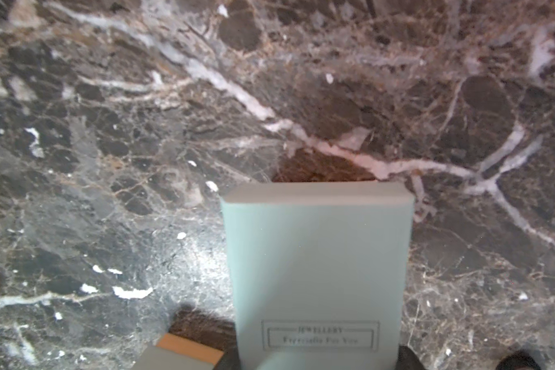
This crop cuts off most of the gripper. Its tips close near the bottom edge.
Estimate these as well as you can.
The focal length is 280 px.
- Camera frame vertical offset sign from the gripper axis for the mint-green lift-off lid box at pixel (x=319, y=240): up
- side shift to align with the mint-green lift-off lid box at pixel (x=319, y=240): right: 0.1cm
